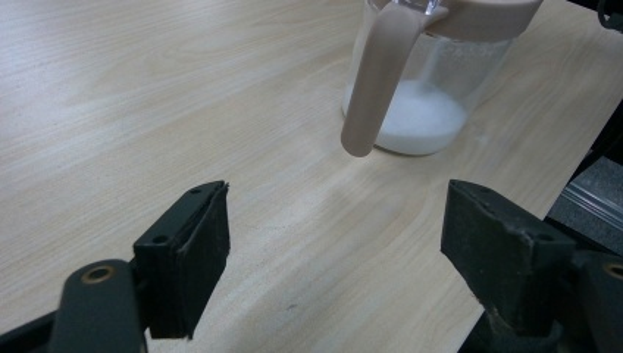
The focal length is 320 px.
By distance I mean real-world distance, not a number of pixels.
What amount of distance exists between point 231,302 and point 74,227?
8.5 cm

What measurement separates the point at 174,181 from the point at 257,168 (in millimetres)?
46

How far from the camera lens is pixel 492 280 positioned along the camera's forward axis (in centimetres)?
7.4

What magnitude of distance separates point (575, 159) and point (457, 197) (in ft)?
0.622

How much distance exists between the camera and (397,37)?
12.0 cm

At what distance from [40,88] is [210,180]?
0.455ft

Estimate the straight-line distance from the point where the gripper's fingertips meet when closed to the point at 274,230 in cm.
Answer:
5.8

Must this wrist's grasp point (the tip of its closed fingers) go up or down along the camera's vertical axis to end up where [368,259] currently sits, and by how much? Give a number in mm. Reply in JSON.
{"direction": "down", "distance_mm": 33}

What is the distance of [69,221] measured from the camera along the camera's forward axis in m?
0.151

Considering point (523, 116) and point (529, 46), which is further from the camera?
point (529, 46)

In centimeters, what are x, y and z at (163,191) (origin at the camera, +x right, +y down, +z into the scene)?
(-7.8, 0.8, 16.7)

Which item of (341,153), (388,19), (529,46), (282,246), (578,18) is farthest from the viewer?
(578,18)

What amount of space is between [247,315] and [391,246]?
7.6 cm

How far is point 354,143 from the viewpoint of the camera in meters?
0.158

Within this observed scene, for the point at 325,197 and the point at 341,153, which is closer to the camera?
the point at 325,197

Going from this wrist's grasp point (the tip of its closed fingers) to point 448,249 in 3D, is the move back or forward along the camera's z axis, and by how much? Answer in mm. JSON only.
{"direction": "back", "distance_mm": 21}

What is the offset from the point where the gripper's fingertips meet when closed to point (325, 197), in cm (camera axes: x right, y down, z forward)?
(-0.2, 0.4, 6.2)

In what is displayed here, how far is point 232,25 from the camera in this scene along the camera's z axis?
28.3cm

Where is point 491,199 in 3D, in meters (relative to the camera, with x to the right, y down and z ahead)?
(0.046, 0.006, 0.081)

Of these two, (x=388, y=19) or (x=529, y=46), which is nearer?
(x=388, y=19)

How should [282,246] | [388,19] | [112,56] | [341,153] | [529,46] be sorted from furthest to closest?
[529,46] → [112,56] → [341,153] → [282,246] → [388,19]

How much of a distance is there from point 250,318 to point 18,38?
0.274 metres

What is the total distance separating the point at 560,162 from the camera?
0.695ft

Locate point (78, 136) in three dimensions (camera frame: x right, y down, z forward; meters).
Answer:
(-0.136, -0.024, 0.185)

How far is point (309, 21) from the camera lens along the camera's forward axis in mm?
303

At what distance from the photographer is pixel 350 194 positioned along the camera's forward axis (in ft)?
0.584

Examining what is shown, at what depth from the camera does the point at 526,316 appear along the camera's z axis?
2.59 inches
